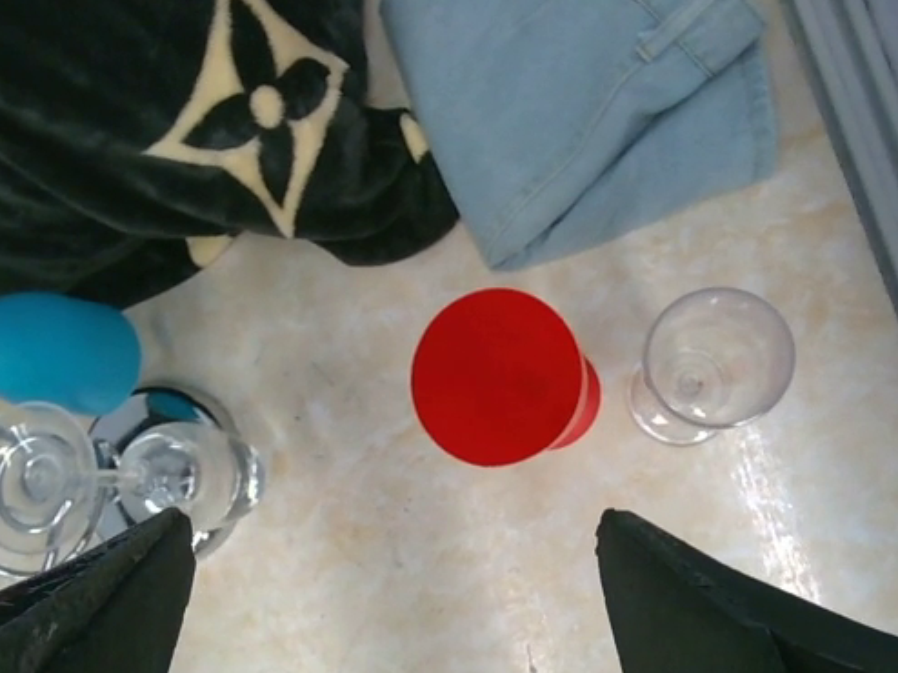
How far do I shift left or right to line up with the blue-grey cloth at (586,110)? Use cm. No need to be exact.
Right 11 centimetres
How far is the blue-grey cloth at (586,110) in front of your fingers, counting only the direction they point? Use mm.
356 millimetres
